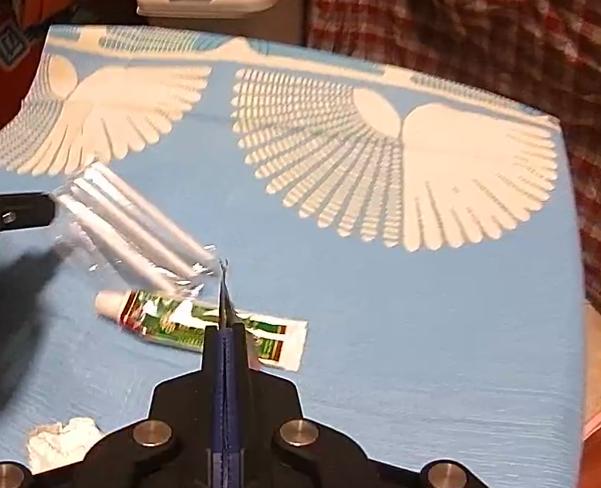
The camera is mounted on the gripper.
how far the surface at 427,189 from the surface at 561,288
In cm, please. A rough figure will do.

They're about 11 cm apart.

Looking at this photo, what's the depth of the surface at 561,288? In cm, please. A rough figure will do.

I'd estimate 26 cm.

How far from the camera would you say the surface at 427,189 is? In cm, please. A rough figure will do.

I'd say 32 cm.

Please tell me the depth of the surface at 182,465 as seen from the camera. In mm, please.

Roughly 75 mm from the viewpoint.

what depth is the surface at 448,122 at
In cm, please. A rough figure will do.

About 36 cm from the camera.

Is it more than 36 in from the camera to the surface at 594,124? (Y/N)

N

